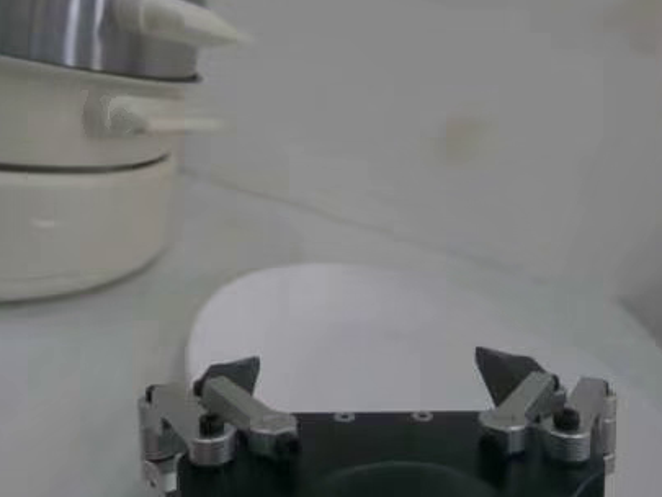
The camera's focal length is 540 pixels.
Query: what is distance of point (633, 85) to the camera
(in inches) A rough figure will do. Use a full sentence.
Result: Point (633, 85) has a depth from the camera of 24 inches.
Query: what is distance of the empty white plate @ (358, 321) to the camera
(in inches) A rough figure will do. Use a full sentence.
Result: From the viewpoint of this photo, the empty white plate @ (358, 321) is 16 inches away.
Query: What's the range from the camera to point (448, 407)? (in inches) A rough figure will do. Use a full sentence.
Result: From the viewpoint of this photo, point (448, 407) is 14 inches away.
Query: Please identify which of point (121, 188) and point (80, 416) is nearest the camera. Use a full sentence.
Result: In this photo, of point (121, 188) and point (80, 416), the one closer to the camera is point (80, 416).
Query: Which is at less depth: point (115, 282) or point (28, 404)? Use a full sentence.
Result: Between point (115, 282) and point (28, 404), the one more in the foreground is point (28, 404).
